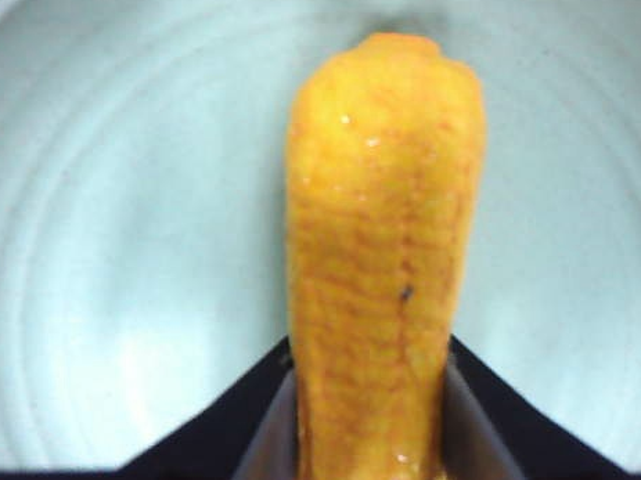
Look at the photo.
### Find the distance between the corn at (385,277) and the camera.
around 0.110 meters

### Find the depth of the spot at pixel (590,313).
around 0.155 meters

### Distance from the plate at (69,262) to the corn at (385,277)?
around 0.077 meters

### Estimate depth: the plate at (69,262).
around 0.147 meters

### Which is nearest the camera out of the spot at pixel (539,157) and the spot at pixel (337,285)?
the spot at pixel (337,285)

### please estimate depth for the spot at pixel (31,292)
around 0.145 meters

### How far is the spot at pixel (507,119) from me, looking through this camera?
around 0.147 meters

